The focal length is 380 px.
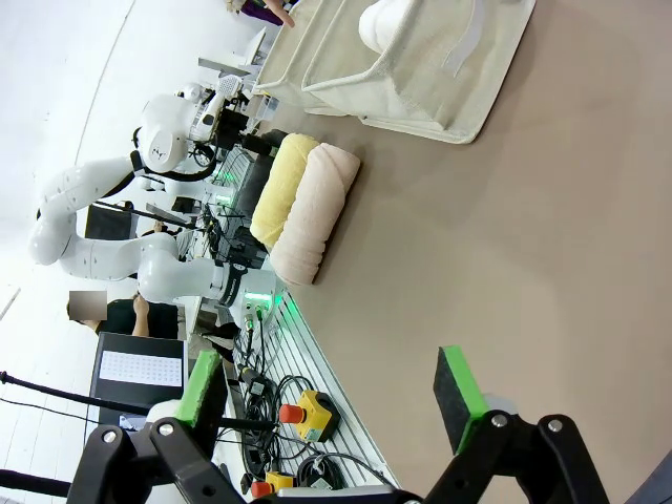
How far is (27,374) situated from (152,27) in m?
3.830

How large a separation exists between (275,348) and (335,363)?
56.9 cm

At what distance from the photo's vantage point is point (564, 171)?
261 mm

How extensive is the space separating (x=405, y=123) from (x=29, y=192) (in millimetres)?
5176

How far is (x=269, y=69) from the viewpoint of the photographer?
0.785m

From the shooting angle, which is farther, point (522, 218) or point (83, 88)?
point (83, 88)

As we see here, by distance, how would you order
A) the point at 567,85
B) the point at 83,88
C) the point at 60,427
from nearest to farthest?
the point at 567,85, the point at 60,427, the point at 83,88

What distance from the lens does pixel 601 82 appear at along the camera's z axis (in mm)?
236

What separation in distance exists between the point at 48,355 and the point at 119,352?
86.25 inches

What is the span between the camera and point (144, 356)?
1.258 metres

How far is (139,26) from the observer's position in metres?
3.381

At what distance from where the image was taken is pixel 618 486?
16.0 centimetres

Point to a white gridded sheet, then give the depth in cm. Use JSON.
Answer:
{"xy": [139, 366], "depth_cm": 120.9}

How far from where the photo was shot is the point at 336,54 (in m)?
0.527

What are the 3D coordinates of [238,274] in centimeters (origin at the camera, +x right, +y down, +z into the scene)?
(-27.9, 4.4, 105.9)

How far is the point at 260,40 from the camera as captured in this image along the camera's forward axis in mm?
3784

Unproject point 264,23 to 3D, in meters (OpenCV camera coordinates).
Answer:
(-0.880, -2.849, 3.926)

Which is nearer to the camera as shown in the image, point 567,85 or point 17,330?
point 567,85
